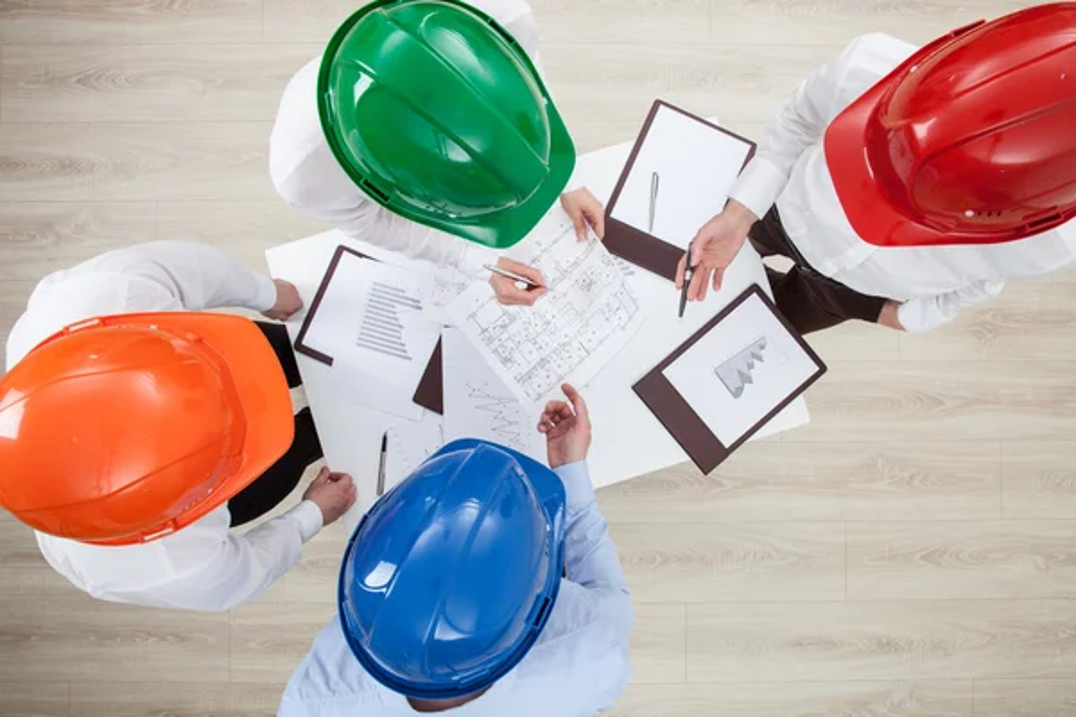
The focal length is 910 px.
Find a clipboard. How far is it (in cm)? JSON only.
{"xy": [689, 416], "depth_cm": 151.6}
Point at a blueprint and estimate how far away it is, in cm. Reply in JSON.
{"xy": [556, 318], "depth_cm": 150.6}
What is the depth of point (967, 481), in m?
2.024
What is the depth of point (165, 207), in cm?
205.5
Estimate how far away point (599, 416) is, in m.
1.529
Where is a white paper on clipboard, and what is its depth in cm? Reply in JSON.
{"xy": [375, 332], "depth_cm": 152.9}
